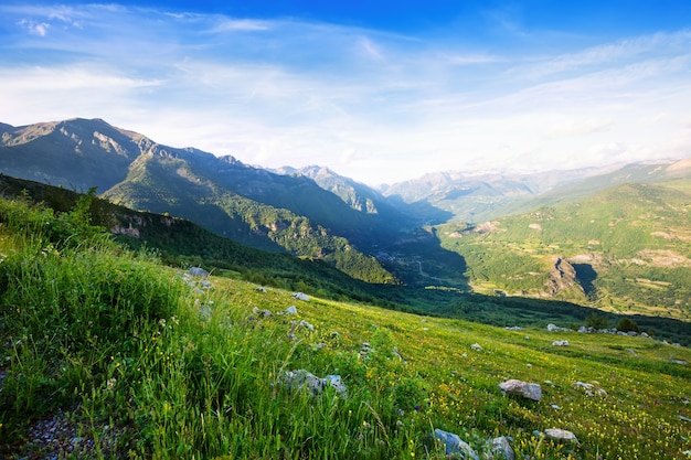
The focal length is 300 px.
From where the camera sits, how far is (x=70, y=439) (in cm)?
337

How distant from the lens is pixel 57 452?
3223 millimetres

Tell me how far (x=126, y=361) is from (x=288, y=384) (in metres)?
2.37

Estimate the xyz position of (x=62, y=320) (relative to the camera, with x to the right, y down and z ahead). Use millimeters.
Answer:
(-4762, 1522, 5047)

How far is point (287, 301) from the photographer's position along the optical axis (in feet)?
69.9

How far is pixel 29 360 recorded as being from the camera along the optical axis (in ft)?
13.8

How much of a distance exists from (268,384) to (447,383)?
7.61 m

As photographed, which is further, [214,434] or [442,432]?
[442,432]

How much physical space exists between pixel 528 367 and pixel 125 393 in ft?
61.6

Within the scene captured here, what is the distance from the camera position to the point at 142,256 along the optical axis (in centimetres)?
791

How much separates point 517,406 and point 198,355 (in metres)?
8.55

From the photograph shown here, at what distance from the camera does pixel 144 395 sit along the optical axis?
3.74 meters

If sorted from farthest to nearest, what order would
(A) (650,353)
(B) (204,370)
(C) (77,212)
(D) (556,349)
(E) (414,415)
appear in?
(A) (650,353), (D) (556,349), (C) (77,212), (E) (414,415), (B) (204,370)

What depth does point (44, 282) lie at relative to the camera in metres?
5.74

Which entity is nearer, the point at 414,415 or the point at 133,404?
the point at 133,404

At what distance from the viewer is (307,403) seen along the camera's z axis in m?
4.24

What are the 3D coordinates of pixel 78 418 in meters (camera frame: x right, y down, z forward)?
(-3.23, 2.29, 3.64)

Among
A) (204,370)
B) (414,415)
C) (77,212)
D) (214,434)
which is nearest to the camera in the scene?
(214,434)

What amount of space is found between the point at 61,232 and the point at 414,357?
14.2 meters

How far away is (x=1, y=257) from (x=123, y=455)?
6.01m

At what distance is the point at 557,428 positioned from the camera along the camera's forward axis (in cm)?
730

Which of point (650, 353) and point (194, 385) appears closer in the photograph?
point (194, 385)

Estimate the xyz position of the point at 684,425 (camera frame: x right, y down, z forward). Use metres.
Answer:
(11.54, 6.64, 10.20)
